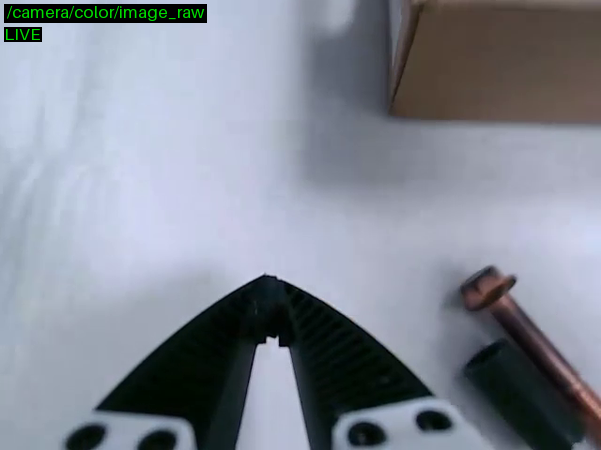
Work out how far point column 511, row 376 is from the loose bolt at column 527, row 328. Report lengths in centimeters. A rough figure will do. around 2cm
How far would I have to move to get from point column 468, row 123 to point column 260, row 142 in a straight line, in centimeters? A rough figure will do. around 9cm
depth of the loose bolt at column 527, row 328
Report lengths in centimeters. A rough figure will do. around 15cm
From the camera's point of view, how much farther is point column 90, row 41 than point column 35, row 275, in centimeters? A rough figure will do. around 5cm
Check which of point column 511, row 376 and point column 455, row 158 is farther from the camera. point column 455, row 158
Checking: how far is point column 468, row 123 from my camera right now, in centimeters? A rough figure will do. around 19cm
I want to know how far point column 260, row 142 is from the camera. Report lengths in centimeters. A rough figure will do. around 19cm
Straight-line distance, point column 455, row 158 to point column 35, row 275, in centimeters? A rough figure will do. around 18cm
